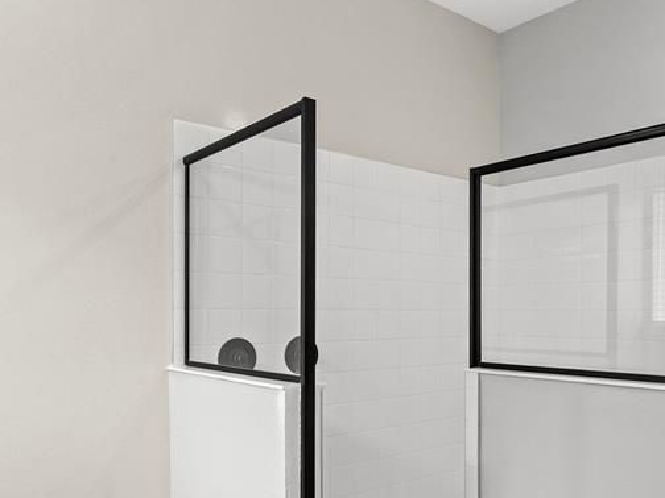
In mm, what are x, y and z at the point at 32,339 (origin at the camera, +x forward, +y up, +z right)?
(2165, -284, -911)

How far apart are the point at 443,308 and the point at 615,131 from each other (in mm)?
1136

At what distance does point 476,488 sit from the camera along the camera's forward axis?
7.73ft

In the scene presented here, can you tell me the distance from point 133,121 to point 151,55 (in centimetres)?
25

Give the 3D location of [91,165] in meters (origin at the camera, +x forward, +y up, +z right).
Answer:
(2.31, 0.26, -0.76)

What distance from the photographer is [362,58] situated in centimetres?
309

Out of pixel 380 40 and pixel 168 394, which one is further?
pixel 380 40

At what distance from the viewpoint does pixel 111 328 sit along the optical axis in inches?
91.0

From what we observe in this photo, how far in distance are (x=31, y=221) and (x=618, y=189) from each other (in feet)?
5.95

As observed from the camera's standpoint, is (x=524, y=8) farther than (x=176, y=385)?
Yes

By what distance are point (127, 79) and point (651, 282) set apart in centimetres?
182

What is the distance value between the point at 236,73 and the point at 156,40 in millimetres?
317

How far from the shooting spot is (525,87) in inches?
137

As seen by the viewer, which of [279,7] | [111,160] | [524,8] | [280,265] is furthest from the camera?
[524,8]

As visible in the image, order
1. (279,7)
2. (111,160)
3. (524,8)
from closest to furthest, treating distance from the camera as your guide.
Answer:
1. (111,160)
2. (279,7)
3. (524,8)

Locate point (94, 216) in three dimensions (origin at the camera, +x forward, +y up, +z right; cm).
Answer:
(231, 10, -76)

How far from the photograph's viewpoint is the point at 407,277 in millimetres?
3204

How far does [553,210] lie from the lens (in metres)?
2.30

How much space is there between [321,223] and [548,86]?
137 centimetres

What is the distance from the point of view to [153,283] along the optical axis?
95.1 inches

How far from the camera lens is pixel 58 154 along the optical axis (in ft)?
7.41

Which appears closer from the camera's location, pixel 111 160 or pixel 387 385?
pixel 111 160

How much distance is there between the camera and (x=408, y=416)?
10.3 feet
